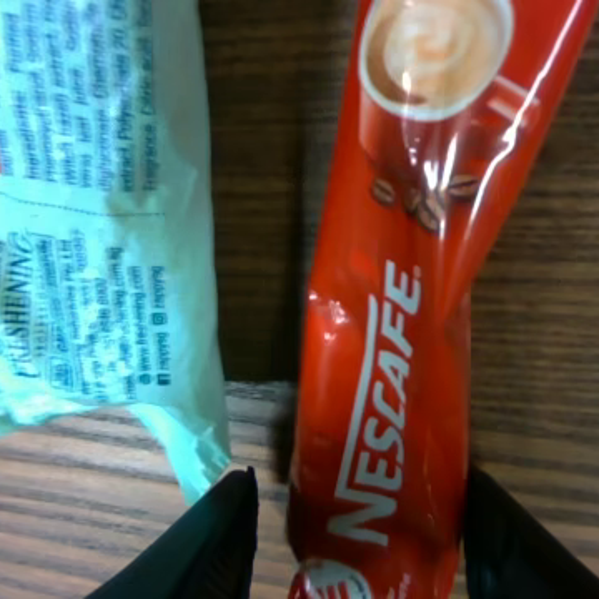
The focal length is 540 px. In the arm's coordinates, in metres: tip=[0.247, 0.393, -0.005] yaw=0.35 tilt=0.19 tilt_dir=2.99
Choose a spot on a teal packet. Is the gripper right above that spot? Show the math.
Teal packet: pixel (25, 282)
Spot straight below the gripper: (358, 496)
Gap right in the image ≈ -0.039 m
Gap up in the image ≈ 0.044 m
Image right, in the arm's axes = (cos(yaw), sin(yaw)) = (cos(0.35), sin(0.35)) = (0.939, 0.343)
Image up, in the arm's axes = (-sin(yaw), cos(yaw)) = (-0.343, 0.939)
Move = gap right × image right + gap up × image up = -0.039 × (0.939, 0.343) + 0.044 × (-0.343, 0.939) = (-0.052, 0.028) m
New position = tip + move = (0.247, 0.393) + (-0.052, 0.028) = (0.195, 0.421) m
Distance to move = √((-0.052)² + 0.028²) = 0.059 m
Lined up (within 0.02 m)? 0.059 ≥ 0.02, so no
